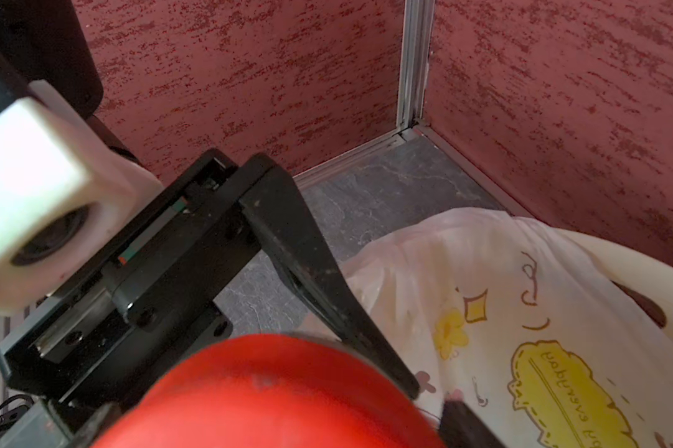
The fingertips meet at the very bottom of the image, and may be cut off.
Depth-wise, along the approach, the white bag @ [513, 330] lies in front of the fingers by 0.155 m.
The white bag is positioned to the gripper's right.
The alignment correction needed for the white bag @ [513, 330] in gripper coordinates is 0.160 m to the right and 0.117 m down.
